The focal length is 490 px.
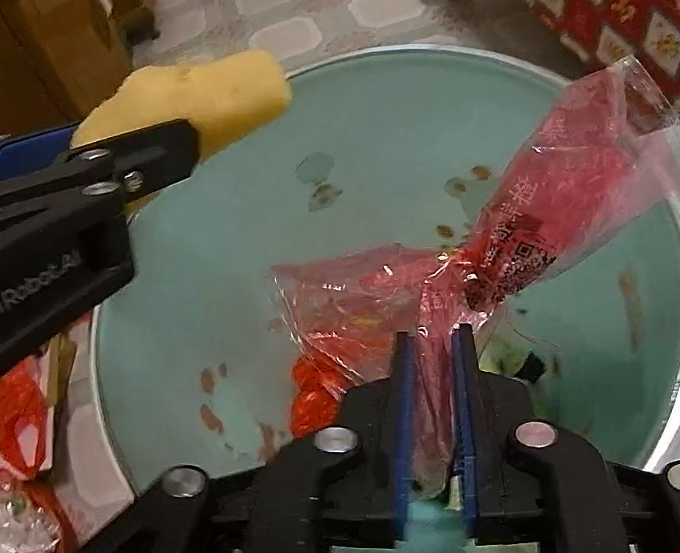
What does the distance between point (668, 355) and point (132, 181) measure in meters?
0.156

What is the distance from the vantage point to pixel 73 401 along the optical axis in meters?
0.829

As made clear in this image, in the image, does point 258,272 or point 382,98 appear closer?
point 382,98

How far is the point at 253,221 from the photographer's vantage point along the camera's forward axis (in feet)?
0.835

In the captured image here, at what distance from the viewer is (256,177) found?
0.242m

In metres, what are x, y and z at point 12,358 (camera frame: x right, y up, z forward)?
(-0.048, -0.013, 0.060)

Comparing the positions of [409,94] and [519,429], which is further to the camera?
[409,94]

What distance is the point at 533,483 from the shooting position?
0.069 m

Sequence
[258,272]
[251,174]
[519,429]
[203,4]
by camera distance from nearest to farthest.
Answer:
[519,429], [251,174], [258,272], [203,4]

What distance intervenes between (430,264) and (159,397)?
0.130m

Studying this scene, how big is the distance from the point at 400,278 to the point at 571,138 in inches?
2.34

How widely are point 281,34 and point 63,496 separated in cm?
122.5

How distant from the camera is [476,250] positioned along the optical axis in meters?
0.126

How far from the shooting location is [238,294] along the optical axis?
264 mm

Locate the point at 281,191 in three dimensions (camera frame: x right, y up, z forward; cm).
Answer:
(-3.1, 4.3, 25.6)

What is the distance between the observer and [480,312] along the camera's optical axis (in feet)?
0.416

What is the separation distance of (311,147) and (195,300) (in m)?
0.096

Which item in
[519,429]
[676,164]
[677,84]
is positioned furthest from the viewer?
[677,84]

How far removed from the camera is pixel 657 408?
11.4cm

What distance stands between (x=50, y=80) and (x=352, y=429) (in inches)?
28.89

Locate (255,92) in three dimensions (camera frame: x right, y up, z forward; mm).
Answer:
(-29, 58, 152)

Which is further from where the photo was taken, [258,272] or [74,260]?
[258,272]

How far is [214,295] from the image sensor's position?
0.807 ft
